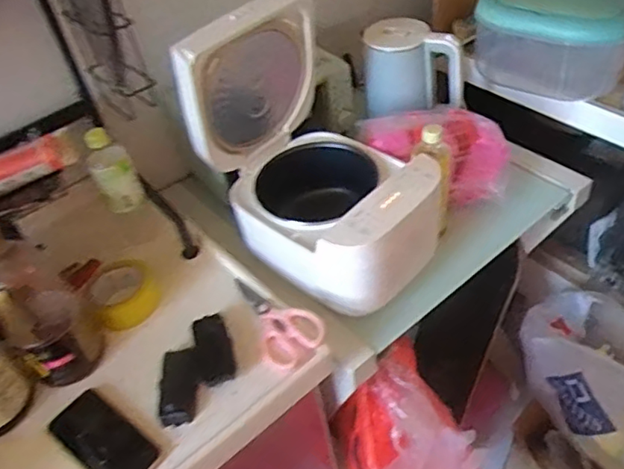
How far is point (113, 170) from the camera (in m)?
0.89
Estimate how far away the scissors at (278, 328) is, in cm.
83.9
